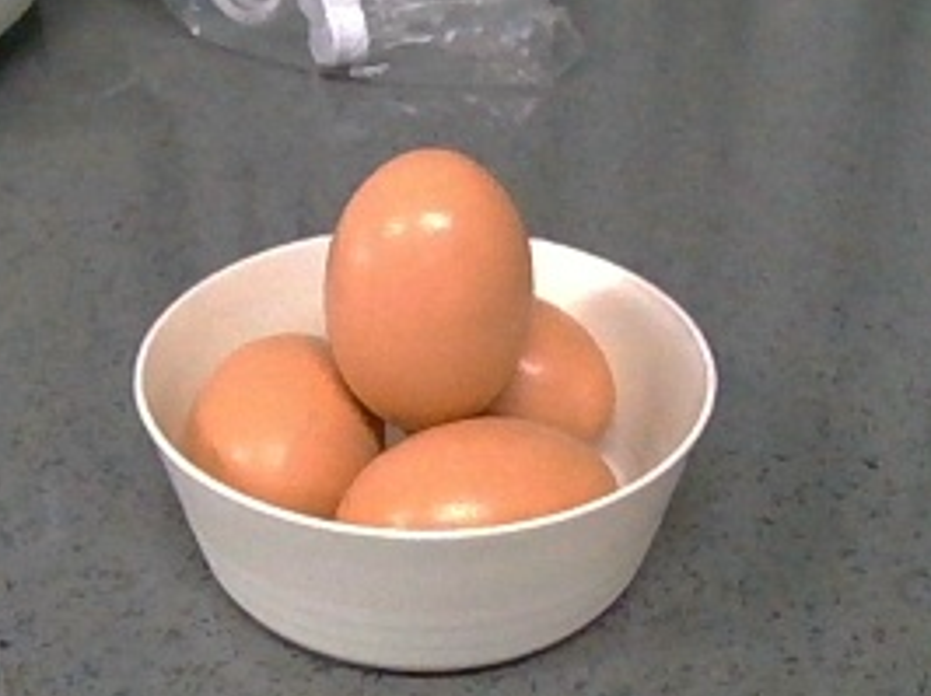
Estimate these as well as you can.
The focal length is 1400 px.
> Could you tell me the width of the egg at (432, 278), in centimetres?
4
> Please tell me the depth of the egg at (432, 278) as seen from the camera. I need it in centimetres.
26
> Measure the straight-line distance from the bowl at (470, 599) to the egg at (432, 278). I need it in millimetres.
60
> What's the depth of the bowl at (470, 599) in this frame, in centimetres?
25
